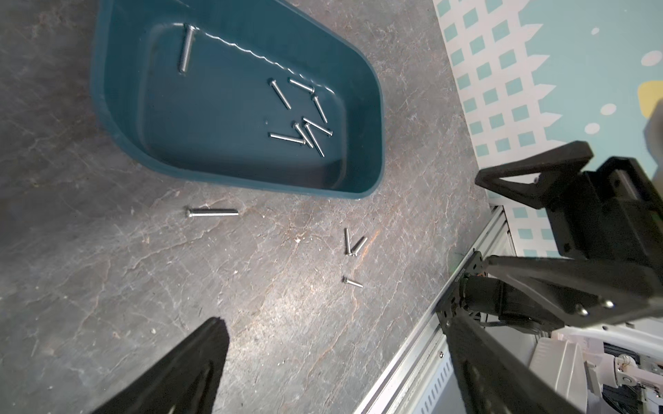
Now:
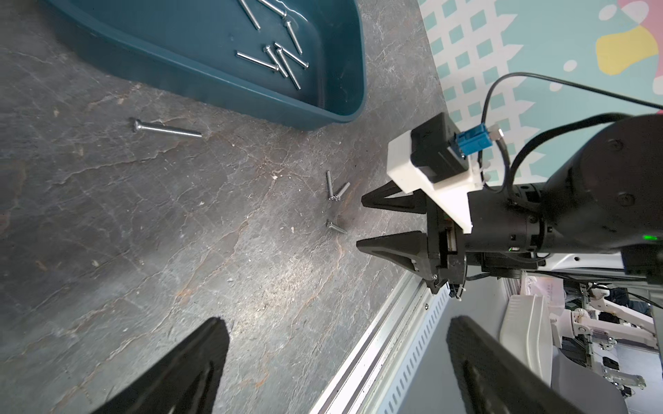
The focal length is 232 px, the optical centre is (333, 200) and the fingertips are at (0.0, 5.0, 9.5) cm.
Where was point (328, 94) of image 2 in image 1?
[349, 155]
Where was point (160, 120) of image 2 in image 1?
[206, 204]
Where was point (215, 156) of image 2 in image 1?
[249, 228]
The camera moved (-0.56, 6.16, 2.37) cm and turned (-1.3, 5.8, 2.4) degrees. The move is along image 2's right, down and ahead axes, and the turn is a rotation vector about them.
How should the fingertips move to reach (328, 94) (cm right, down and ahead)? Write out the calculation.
Same point in image 1: (349, 155)
Lens distortion: small
With the camera's turn undone = (349, 155) rotated by (1.3, -5.8, -2.4) degrees = (323, 149)
Disparity in y = 149 - 94 = 55 px
Pixels from centre = 149 - 200 = -51 px
Depth = (focal length * move down - pixels from centre * move ahead) / disparity = (232 * 6.16 - (-51) * 2.37) / 55 = (1429.12 - (-120.87)) / 55 = 1549.99 / 55 = 28.2 cm
Right of the camera ~ -0.7 cm
Down from the camera ~ -12.1 cm
Offset = (right, down, depth) - fingertips = (-0.7, -12.1, 28.2) - (0.0, 5.0, 9.5) = (-0.7, -17.1, 18.7) cm
Is that point where the fingertips would close? no
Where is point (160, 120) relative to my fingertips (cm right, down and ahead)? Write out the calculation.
Same point in image 1: (206, 204)
Lens distortion: small
With the camera's turn undone = (206, 204) rotated by (1.3, -5.8, -2.4) degrees = (174, 205)
Disparity in y = 205 - 120 = 85 px
Pixels from centre = 205 - 200 = 5 px
Depth = (focal length * move down - pixels from centre * move ahead) / disparity = (232 * 6.16 - 5 * 2.37) / 85 = (1429.12 - 11.85) / 85 = 1417.27 / 85 = 16.7 cm
Right of the camera ~ -12.5 cm
Down from the camera ~ -5.4 cm
Offset = (right, down, depth) - fingertips = (-12.5, -5.4, 16.7) - (0.0, 5.0, 9.5) = (-12.5, -10.4, 7.2) cm
Is that point where the fingertips would close? no
